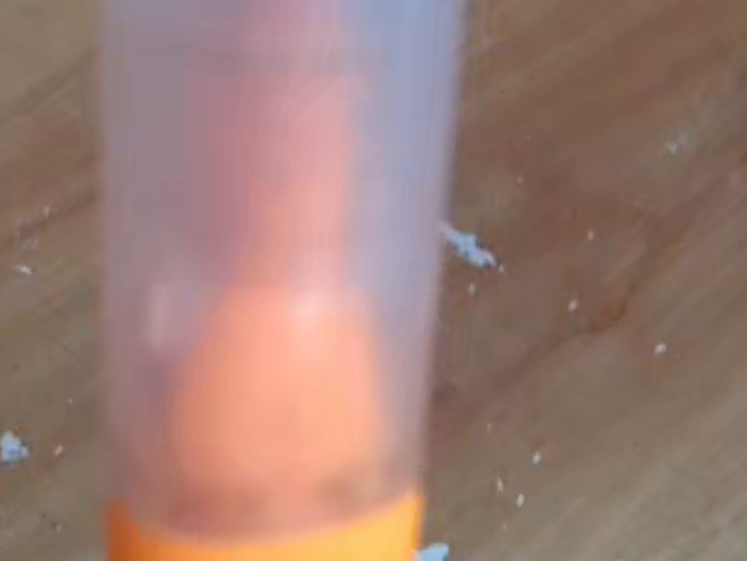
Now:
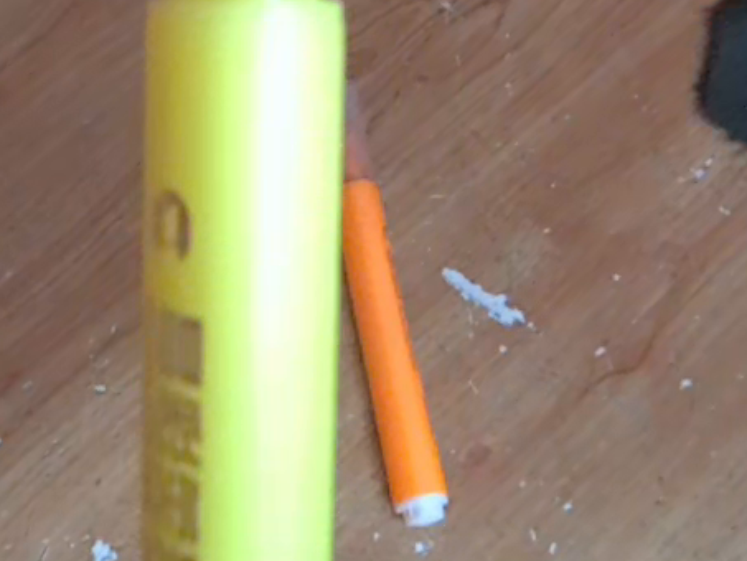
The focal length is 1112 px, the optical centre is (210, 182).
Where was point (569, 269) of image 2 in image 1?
[542, 220]
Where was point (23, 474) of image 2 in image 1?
out of view
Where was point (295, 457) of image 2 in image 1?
moved
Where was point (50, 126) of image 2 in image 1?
out of view
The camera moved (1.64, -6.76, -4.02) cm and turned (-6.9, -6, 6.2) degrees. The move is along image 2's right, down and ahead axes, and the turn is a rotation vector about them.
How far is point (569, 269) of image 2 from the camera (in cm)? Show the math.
Same point in image 1: (542, 220)
Lens distortion: small
Corrected for the turn = (542, 220) rotated by (6.9, 6, -6.2) degrees = (670, 41)
Disparity in y = 41 - 269 = -228 px
Pixels from centre = 41 - 182 = -141 px
Depth = (focal length * move down - pixels from centre * move ahead) / disparity = (1112 * (-6.76) - (-141) * (-4.02)) / (-228) = (-7517.12 - 566.82) / (-228) = -8083.94 / (-228) = 35.5 cm
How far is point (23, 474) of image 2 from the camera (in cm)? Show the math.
Same point in image 1: out of view, so can't triangulate
Depth by eye ~ 31.9 cm
